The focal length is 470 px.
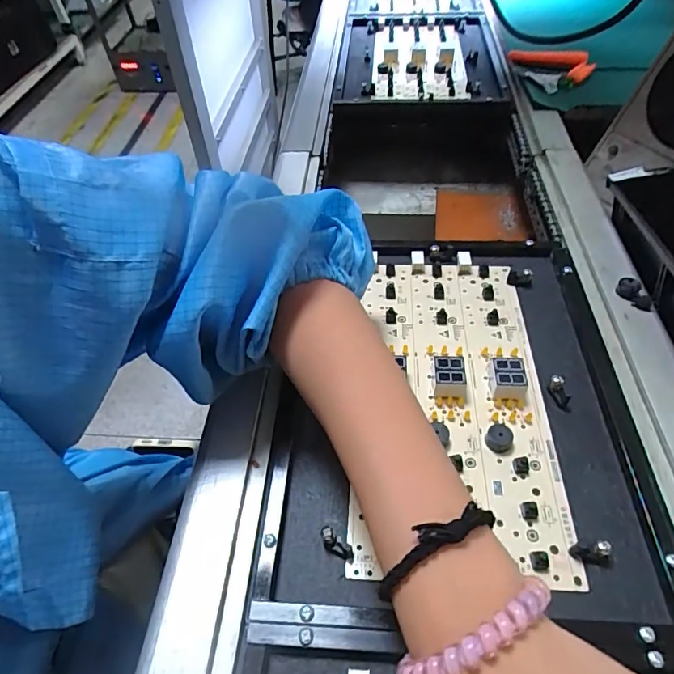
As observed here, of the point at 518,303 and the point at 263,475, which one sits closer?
the point at 263,475

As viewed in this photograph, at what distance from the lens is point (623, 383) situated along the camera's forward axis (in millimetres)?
329

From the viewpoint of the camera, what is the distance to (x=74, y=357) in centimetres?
23.3

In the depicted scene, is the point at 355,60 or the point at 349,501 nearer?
the point at 349,501

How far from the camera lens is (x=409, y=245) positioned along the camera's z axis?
0.43m

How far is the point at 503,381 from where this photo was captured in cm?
32.0

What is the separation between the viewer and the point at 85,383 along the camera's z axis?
0.25 m

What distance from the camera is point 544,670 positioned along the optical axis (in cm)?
16.4

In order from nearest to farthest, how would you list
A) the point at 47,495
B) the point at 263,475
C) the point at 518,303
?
the point at 47,495, the point at 263,475, the point at 518,303

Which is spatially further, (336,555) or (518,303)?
(518,303)

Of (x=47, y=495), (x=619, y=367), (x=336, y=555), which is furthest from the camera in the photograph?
(x=619, y=367)

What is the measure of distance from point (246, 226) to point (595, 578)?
267 millimetres

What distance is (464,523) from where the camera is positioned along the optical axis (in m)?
0.19

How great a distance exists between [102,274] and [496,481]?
0.824 ft

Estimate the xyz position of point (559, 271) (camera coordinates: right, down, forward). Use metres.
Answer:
(0.192, -0.056, 0.401)

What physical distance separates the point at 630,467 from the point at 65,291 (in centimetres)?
33.3

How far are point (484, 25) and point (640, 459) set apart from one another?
76.1cm

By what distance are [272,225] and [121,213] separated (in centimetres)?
7.0

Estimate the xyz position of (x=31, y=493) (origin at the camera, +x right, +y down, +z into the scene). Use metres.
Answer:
(-0.149, 0.077, 0.232)

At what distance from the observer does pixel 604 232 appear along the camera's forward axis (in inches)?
16.20

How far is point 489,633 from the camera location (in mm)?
165

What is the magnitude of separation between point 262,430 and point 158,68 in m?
2.74

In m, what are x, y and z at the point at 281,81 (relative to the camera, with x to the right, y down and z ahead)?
(-0.293, -1.349, 2.471)
